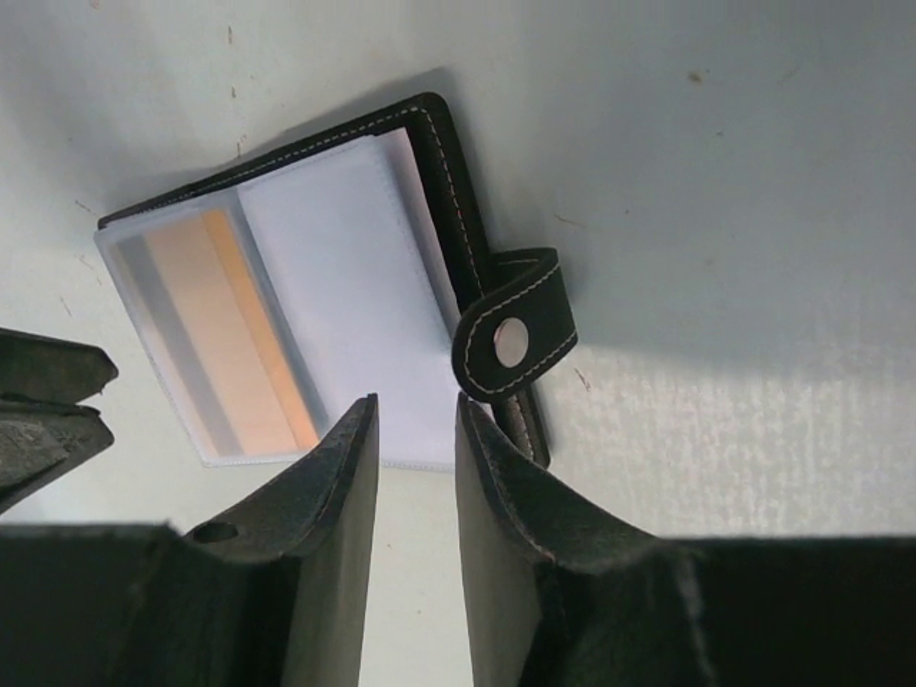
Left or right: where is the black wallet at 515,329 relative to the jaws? Right.
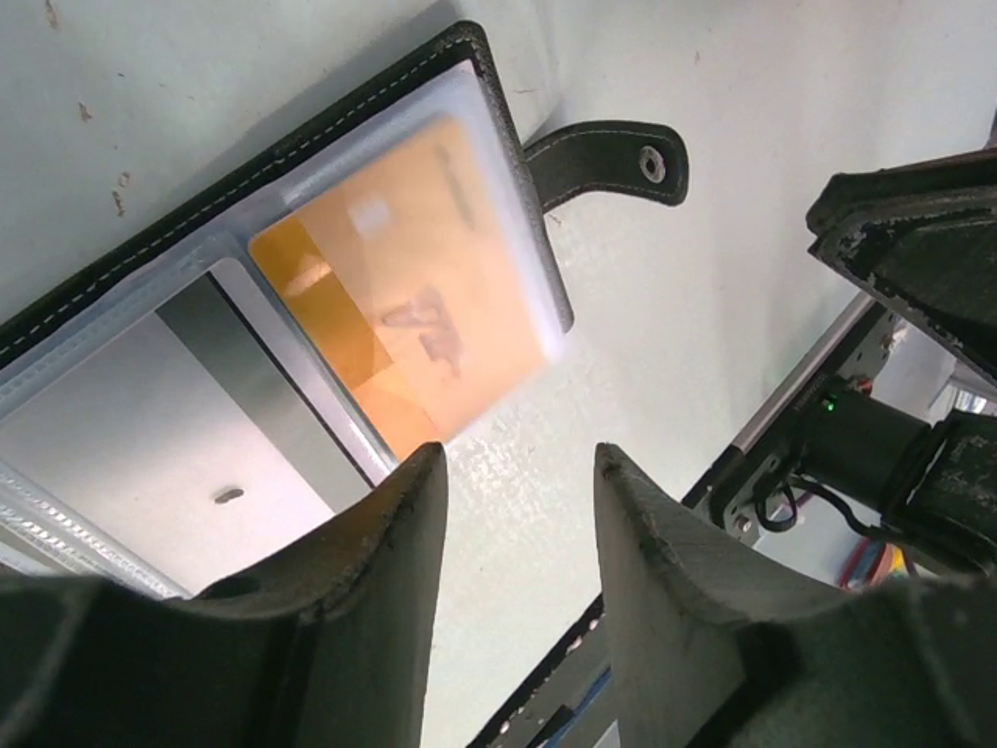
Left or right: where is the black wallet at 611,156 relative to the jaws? Right.
